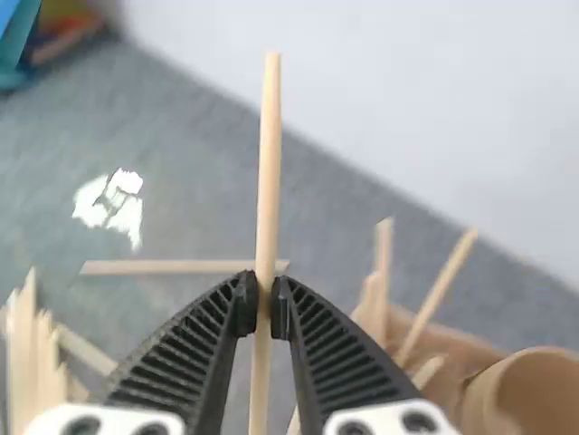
From the camera, how far is the spot at pixel (67, 195)? A rough figure will do. 443 mm
From the camera, how far is the spot at pixel (175, 136)? A rough figure will do. 507 mm
From the camera, how far is the spot at pixel (63, 130)? A rough figure will do. 493 mm
From the camera, how far is the spot at pixel (327, 72)? A rough figure will do. 423 mm
From the camera, how far is the spot at pixel (378, 242)? A rough figure will do. 451 mm
From the camera, how far is the spot at pixel (74, 350)? A rough figure will do. 353 mm
Could you check if the spot at pixel (479, 249) is closer to the camera than 900 mm? Yes
